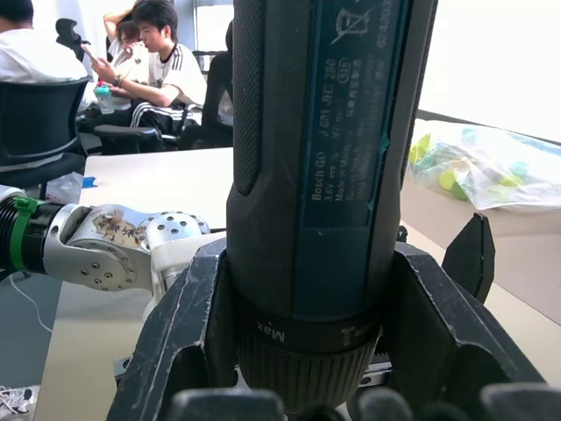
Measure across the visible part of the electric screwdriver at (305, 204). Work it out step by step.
Physical span ≈ 3.4 cm
Endpoints: (228, 202), (399, 208)
Apparent span = √((399 − 228)² + (208 − 202)²) = 171 px
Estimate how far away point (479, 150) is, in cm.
57.3
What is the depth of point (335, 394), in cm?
8.2
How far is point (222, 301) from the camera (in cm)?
6.9
